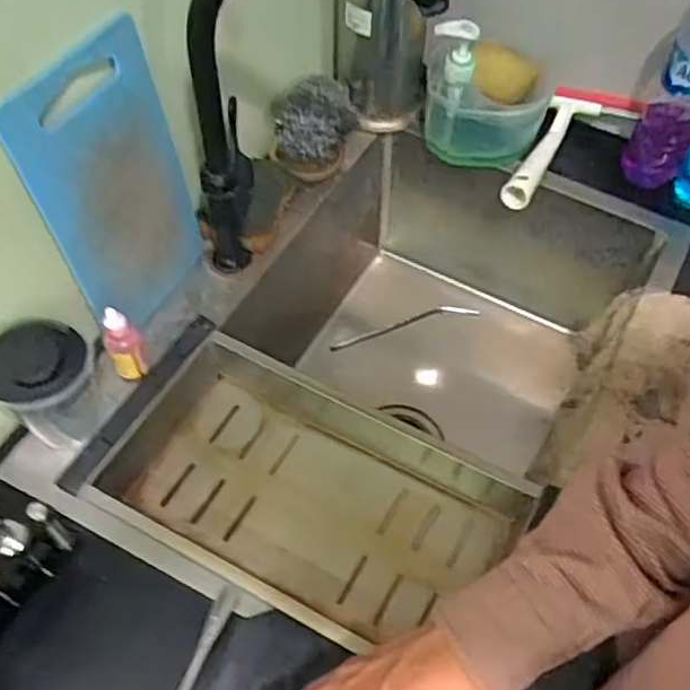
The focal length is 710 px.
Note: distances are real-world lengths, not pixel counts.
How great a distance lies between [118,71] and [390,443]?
14.98 inches

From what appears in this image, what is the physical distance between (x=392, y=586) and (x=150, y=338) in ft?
1.038

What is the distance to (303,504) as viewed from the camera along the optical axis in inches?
25.13

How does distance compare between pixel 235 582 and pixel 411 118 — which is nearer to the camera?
pixel 235 582

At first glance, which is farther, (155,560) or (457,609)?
(155,560)

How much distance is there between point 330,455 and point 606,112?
0.535 m

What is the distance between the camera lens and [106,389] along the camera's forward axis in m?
0.638

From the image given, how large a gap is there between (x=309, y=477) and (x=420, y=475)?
10.3 cm

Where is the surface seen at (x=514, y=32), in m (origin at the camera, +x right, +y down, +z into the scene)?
(0.198, -0.361, 0.860)

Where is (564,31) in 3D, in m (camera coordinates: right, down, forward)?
(0.249, -0.352, 0.834)

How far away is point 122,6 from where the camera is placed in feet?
1.864

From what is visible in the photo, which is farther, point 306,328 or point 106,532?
point 306,328

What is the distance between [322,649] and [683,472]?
291 mm

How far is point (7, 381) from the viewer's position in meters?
0.535

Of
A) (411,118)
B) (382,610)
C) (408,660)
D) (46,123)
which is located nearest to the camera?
(408,660)

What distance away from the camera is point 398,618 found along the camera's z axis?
573mm

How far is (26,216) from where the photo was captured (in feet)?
1.938

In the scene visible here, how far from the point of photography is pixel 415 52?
76.3 cm

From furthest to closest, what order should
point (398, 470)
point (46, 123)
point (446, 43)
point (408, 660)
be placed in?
1. point (446, 43)
2. point (398, 470)
3. point (46, 123)
4. point (408, 660)

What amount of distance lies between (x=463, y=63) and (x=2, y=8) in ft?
1.404

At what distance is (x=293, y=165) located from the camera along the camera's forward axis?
792 millimetres

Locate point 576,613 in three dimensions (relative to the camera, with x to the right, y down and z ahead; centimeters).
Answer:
(12.6, 14.6, 36.6)

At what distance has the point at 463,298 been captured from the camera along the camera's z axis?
3.238 feet
